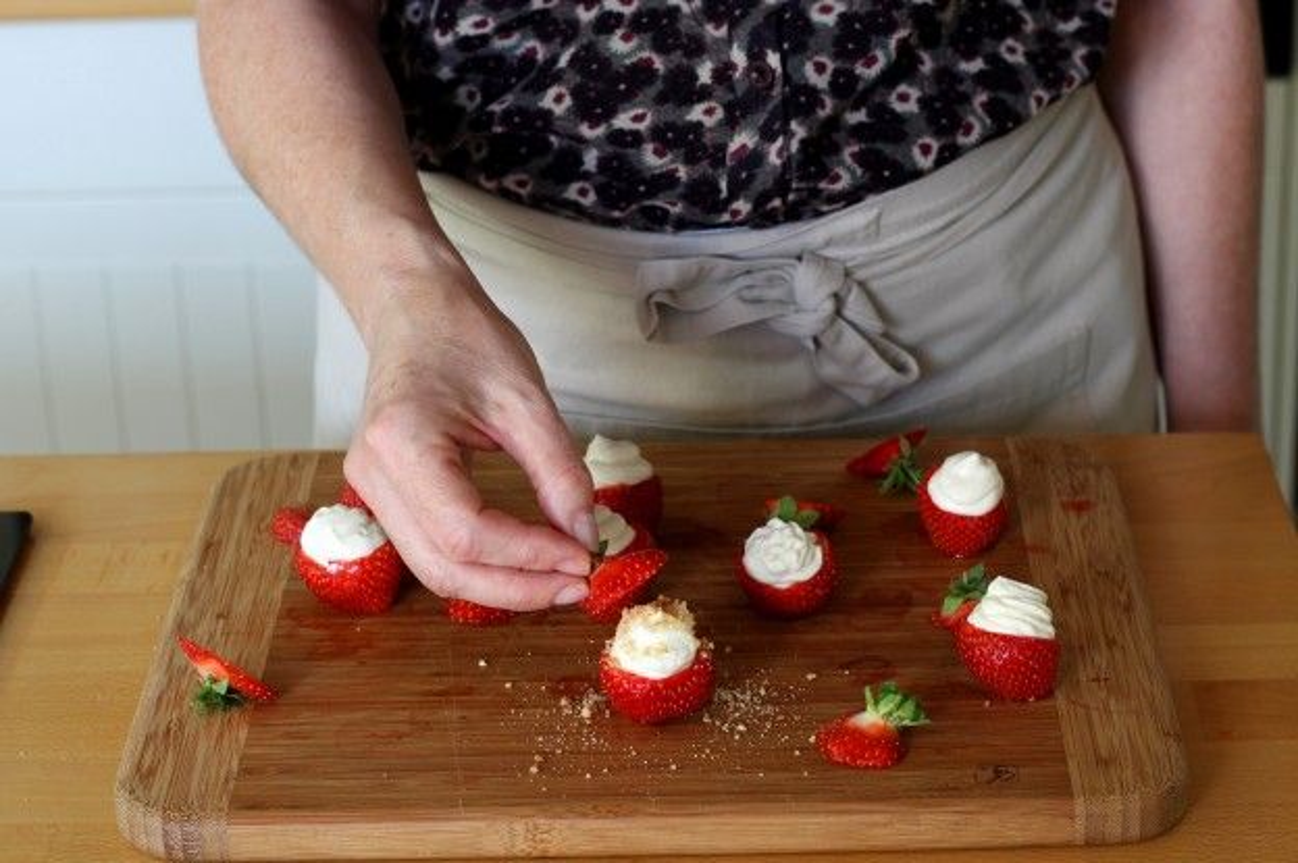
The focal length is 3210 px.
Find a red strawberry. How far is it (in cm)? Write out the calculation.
Location: (658, 691)
Endpoints: (604, 691), (712, 687)
Apparent size = sqrt((712 - 604)**2 + (691 - 687)**2) = 108 px
Physical size ~ 4.0 cm
Depth = focal length * physical size / apparent size = 3210 * 4.0 / 108 = 118.9 cm
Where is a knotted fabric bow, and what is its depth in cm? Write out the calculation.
Location: (779, 308)
Endpoints: (637, 273), (918, 364)
Apparent size = sqrt((918 - 637)**2 + (364 - 273)**2) = 295 px
Physical size ~ 13.2 cm
Depth = focal length * physical size / apparent size = 3210 * 13.2 / 295 = 143.6 cm
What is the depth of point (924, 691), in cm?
122.0
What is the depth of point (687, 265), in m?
1.42
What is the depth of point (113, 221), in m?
1.93
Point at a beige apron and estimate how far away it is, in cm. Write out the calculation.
Location: (828, 306)
Endpoints: (317, 350), (1140, 281)
Apparent size = sqrt((1140 - 317)**2 + (350 - 281)**2) = 826 px
Physical size ~ 37.4 cm
Depth = focal length * physical size / apparent size = 3210 * 37.4 / 826 = 145.3 cm
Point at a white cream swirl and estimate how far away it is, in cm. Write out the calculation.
Location: (1014, 610)
Endpoints: (974, 606), (1053, 618)
Apparent size = sqrt((1053 - 974)**2 + (618 - 606)**2) = 80 px
Physical size ~ 3.0 cm
Depth = focal length * physical size / apparent size = 3210 * 3.0 / 80 = 120.4 cm
